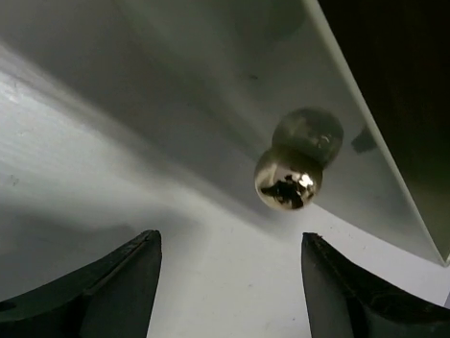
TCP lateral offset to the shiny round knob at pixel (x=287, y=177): 2 cm to the right
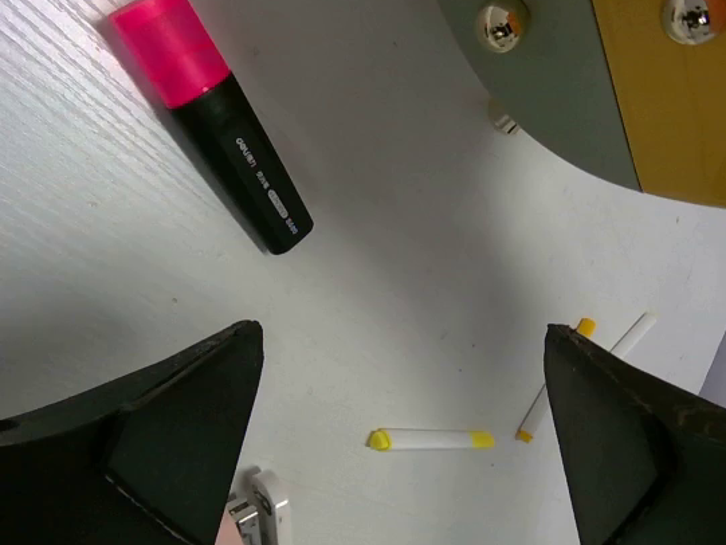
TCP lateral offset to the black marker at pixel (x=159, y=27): 8 cm to the left
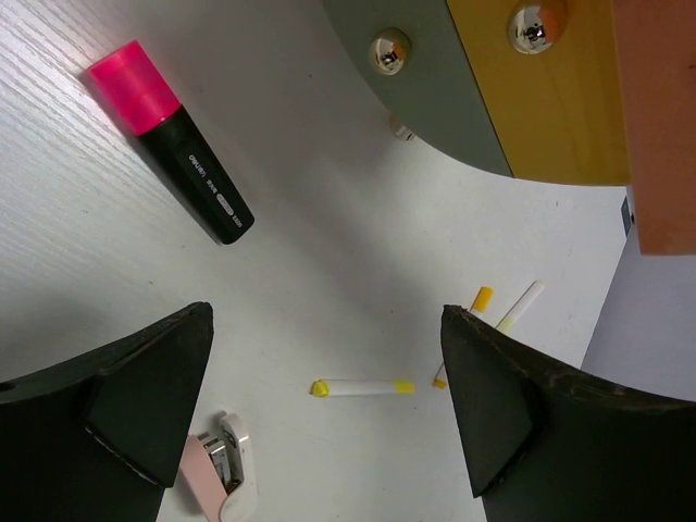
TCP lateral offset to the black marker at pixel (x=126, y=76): 9 cm to the left
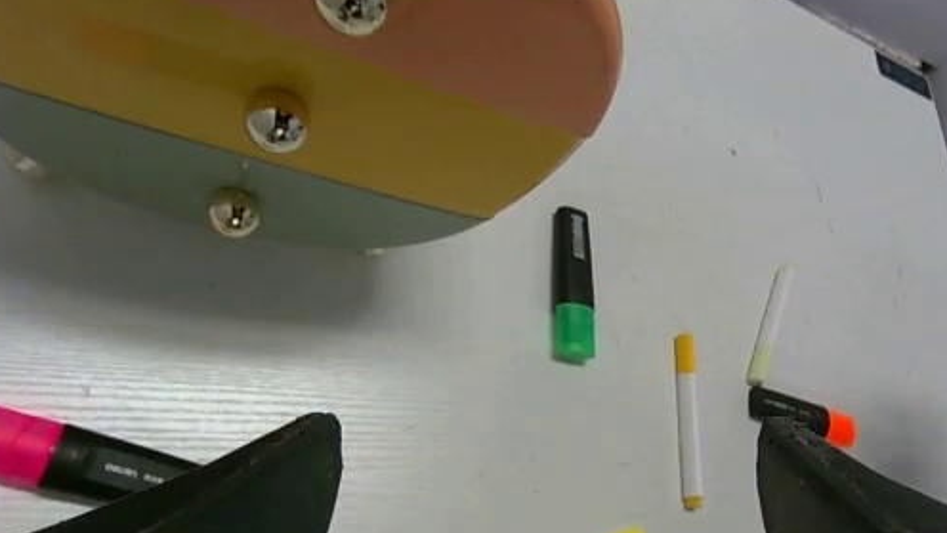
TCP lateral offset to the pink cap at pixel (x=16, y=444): 22 cm to the left
